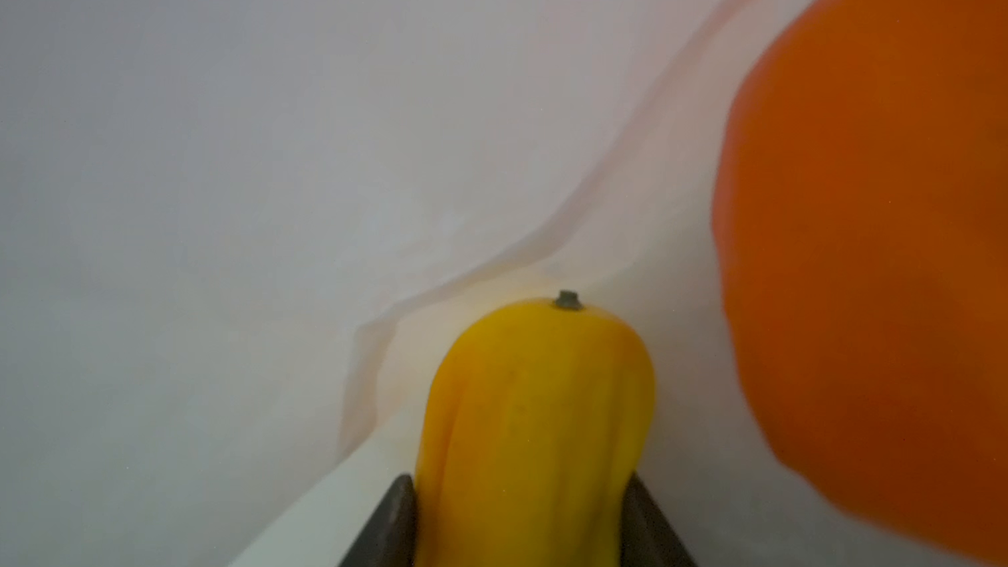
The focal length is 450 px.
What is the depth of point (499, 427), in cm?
7.8
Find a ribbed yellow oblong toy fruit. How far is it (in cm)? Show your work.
Location: (543, 392)
Edge pixels: (421, 443), (629, 478)
Size in the image = √((629 − 421)² + (478 − 443)²) = 211 px
True size ≈ 3.9 cm
Depth = focal length × true size ÷ size in the image = 450 × 3.9 ÷ 211 = 8.3 cm
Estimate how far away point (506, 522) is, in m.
0.07
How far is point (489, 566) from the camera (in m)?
0.07
